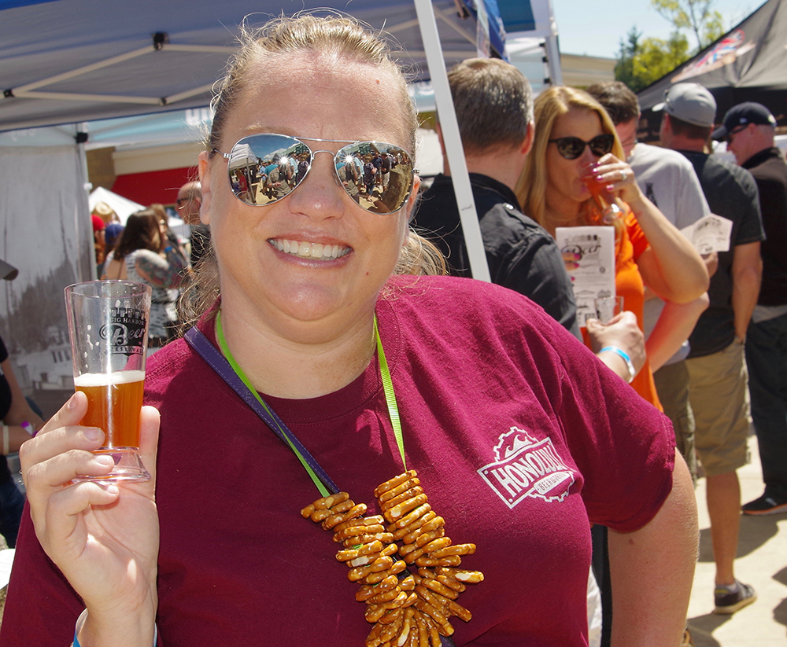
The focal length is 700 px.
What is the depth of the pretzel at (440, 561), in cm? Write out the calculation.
Endpoints: (415, 562), (461, 560)
True size: about 8.0 cm
Size in the image = sqrt((461 - 415)^2 + (562 - 560)^2) = 46 px
Distance = focal length * true size / size in the image = 700 * 8.0 / 46 = 121.7 cm
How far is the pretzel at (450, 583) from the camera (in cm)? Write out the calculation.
Endpoints: (436, 575), (465, 589)
True size: about 5.5 cm
Size in the image = sqrt((465 - 436)^2 + (589 - 575)^2) = 32 px
Distance = focal length * true size / size in the image = 700 * 5.5 / 32 = 120.3 cm
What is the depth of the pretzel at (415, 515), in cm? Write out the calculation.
Endpoints: (396, 527), (429, 505)
True size: about 7.0 cm
Size in the image = sqrt((429 - 396)^2 + (527 - 505)^2) = 40 px
Distance = focal length * true size / size in the image = 700 * 7.0 / 40 = 122.5 cm
